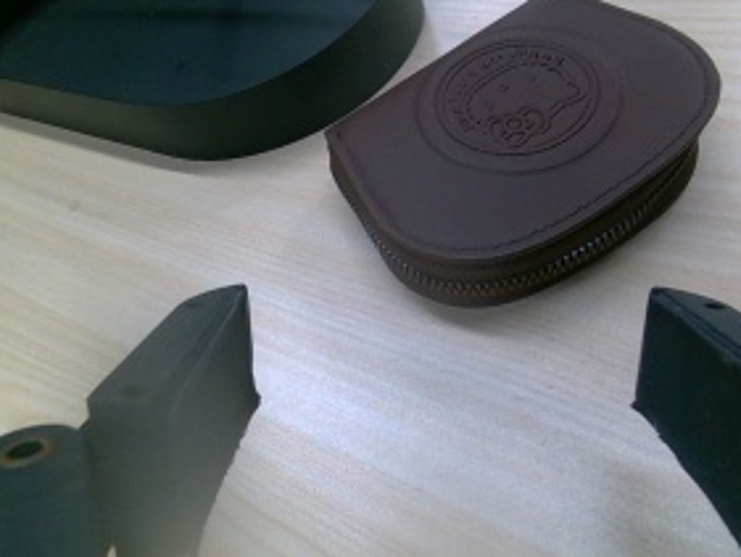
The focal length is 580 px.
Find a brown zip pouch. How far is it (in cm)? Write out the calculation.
Pixel: (518, 157)
Edge pixels: (380, 247), (695, 44)
Size in pixels = sqrt((695 - 380)^2 + (247 - 44)^2) = 375 px
Physical size: about 10.8 cm
Depth = focal length * physical size / size in pixels = 580 * 10.8 / 375 = 16.7 cm
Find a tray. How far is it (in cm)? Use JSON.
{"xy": [199, 64], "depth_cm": 28.0}
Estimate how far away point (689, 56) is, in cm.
16.2
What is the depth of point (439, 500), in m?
0.140
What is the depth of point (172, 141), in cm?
23.3
